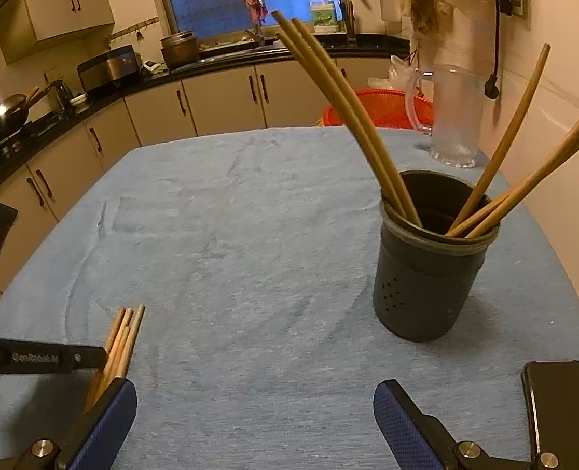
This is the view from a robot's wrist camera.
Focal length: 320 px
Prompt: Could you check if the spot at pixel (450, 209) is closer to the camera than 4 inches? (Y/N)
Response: N

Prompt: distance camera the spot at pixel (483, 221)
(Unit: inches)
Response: about 7 inches

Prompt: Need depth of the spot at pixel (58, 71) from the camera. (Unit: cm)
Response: about 146 centimetres

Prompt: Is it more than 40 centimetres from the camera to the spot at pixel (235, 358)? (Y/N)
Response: N

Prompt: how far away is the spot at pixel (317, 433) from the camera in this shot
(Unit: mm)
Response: about 168 millimetres

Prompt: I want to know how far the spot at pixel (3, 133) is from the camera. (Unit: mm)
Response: about 888 millimetres

